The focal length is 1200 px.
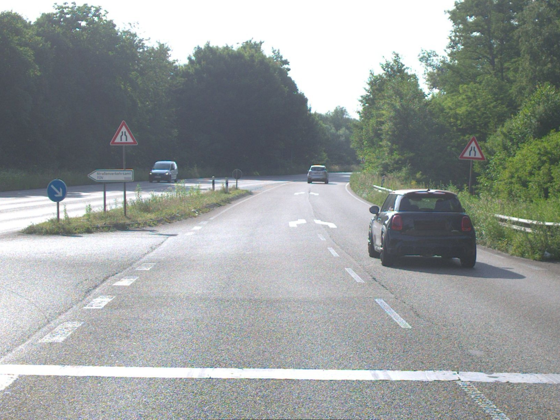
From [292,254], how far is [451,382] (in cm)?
1489

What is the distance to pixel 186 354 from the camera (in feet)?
34.7

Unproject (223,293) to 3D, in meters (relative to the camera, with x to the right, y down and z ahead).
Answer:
(-0.76, 1.12, 16.26)

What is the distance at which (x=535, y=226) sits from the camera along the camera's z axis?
25527 millimetres

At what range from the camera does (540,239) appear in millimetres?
25382

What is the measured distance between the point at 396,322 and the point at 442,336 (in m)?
1.14

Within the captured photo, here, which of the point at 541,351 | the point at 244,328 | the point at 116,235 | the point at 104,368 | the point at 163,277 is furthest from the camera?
the point at 116,235

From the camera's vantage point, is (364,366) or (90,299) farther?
(90,299)

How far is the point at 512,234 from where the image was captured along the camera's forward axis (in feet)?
92.7

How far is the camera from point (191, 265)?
2103 cm

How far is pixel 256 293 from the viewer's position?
16423 millimetres

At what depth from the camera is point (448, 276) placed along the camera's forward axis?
65.3 feet

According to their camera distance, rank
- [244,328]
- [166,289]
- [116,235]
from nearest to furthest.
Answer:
[244,328], [166,289], [116,235]

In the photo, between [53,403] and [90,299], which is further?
[90,299]

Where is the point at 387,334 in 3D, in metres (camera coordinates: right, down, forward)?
(1.09, 1.25, 12.17)

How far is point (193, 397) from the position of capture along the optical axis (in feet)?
28.0

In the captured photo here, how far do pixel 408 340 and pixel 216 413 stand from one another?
421 cm

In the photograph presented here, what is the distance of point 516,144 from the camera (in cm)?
6750

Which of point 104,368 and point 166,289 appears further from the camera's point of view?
point 166,289

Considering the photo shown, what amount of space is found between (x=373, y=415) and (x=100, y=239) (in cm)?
2101

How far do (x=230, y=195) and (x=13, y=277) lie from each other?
3844 centimetres

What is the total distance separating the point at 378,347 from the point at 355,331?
1295 mm

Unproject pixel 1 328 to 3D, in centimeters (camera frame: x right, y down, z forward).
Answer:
(-283, 119, 1217)
